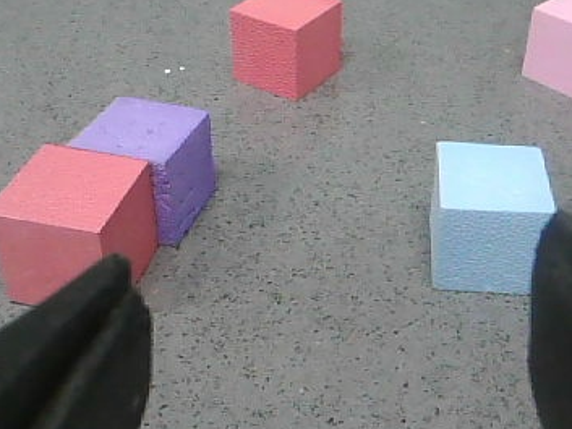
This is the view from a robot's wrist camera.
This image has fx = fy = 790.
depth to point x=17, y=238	41.1 centimetres.
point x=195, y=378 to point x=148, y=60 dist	33.1 centimetres.
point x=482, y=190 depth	41.4 centimetres.
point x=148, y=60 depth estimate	65.4 centimetres.
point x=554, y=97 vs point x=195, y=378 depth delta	19.0 centimetres.
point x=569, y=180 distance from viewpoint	51.2 centimetres.
